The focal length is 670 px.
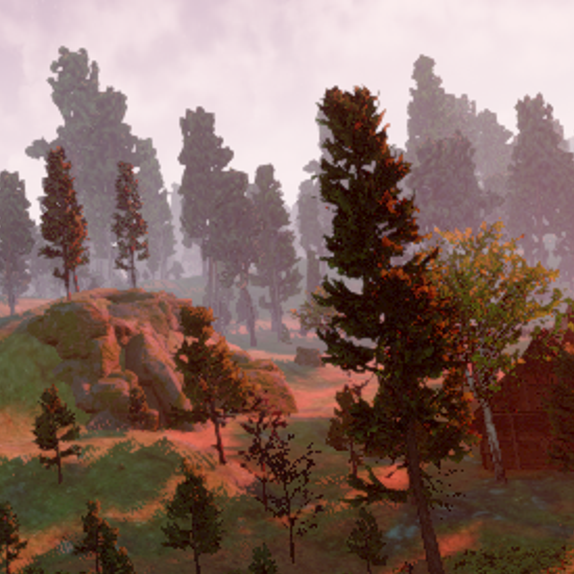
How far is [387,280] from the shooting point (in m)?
31.3

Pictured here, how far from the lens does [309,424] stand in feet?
199

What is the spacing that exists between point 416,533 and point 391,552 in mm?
2093

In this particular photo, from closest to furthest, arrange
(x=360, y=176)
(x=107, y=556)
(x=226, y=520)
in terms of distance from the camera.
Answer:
(x=107, y=556), (x=360, y=176), (x=226, y=520)

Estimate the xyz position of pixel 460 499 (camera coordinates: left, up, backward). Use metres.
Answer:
(-9.83, -12.56, -42.67)

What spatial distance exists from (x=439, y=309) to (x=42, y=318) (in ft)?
126

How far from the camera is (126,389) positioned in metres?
55.9

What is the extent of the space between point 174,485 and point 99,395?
1368 centimetres

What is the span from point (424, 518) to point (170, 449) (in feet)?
71.3

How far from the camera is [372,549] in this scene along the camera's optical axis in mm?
35459

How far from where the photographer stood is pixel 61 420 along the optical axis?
4237 centimetres

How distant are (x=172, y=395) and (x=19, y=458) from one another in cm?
1597

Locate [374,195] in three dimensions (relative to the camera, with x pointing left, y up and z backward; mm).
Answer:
(-3815, 4390, -32085)

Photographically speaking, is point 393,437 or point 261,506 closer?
point 393,437

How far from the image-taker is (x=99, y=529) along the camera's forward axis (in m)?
35.4

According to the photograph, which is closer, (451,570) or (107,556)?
(107,556)

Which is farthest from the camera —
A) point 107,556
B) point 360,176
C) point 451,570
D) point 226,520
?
point 226,520

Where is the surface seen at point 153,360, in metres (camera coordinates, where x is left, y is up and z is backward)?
(12.39, -6.46, -59.20)

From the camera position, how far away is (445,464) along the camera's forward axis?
50.0 metres

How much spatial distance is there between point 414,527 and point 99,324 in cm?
3105

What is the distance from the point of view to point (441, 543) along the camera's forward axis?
38173 mm

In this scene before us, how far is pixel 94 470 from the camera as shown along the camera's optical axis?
44.7m

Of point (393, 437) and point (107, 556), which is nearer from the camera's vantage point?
point (107, 556)
